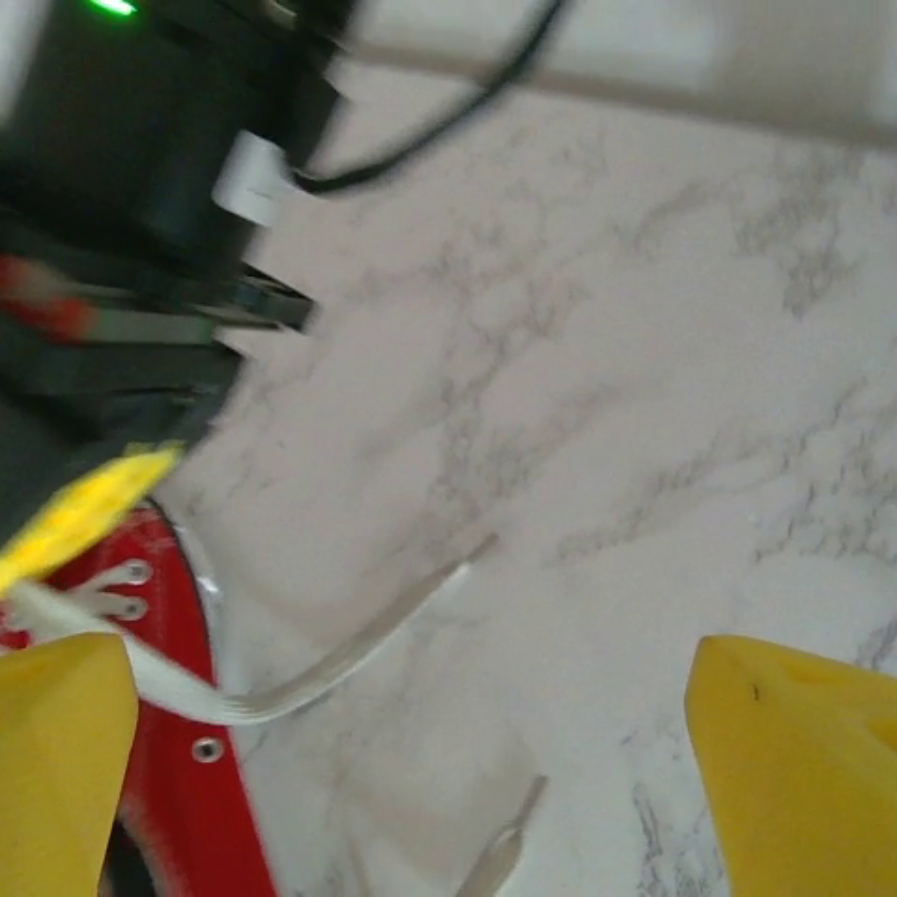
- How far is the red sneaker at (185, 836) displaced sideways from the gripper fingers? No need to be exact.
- left: 6 centimetres
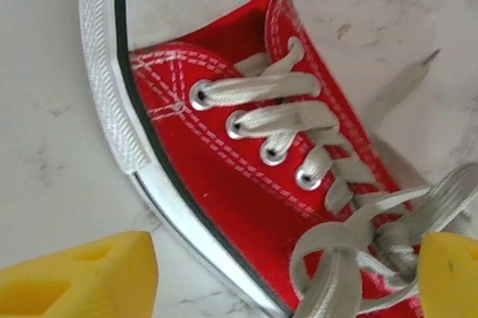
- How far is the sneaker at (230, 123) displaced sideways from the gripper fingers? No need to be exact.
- left: 2 centimetres
